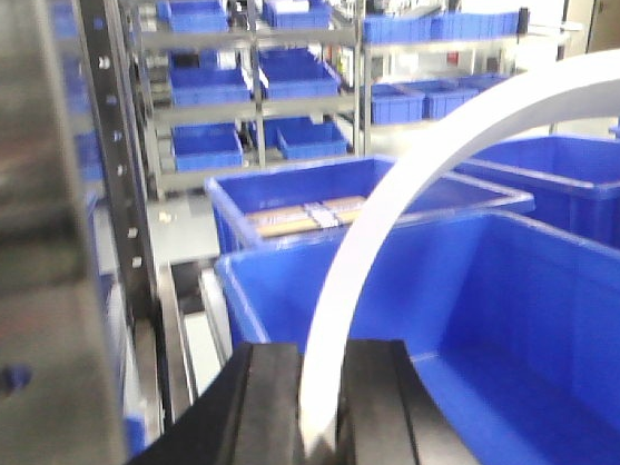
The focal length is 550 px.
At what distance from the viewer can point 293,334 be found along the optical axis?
585 millimetres

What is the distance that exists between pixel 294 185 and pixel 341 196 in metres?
0.098

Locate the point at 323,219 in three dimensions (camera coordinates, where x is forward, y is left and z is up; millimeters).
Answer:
(964, -23, 22)

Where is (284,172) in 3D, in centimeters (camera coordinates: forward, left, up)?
(103.3, 4.8, 11.2)

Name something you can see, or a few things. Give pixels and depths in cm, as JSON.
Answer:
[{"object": "blue bin", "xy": [523, 302], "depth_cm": 58.6}, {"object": "perforated shelf post", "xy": [117, 146], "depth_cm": 79.8}, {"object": "PVC pipe", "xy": [345, 279], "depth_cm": 11.0}]

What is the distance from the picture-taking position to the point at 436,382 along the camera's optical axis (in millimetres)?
580

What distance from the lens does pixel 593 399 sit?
1.672 feet

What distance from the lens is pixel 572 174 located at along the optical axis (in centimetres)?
118.0

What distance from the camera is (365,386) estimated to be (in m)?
0.097

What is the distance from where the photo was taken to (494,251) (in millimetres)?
619

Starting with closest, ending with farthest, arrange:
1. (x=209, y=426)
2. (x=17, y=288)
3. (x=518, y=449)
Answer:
(x=209, y=426) < (x=17, y=288) < (x=518, y=449)

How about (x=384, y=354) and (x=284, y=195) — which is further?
(x=284, y=195)

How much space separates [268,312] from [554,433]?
28.6cm

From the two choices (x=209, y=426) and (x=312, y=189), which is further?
(x=312, y=189)

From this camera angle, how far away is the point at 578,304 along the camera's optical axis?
0.514 metres

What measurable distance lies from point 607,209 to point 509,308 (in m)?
0.216

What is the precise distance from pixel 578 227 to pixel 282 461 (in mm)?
751

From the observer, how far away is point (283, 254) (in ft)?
1.855
